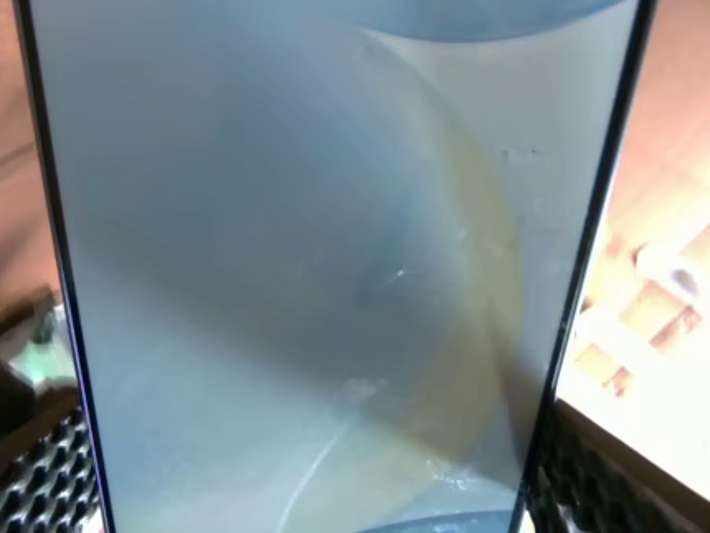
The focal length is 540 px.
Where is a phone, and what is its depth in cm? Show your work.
Position in the image: (332, 106)
Endpoints: (55, 235), (591, 235)
Apparent size = 591 - 55 = 536 px
True size ≈ 7.4 cm
Distance = focal length · true size / apparent size = 540 · 7.4 / 536 = 7.5 cm
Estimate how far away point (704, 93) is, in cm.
77.9
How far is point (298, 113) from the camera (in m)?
0.069
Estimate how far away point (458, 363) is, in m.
0.081
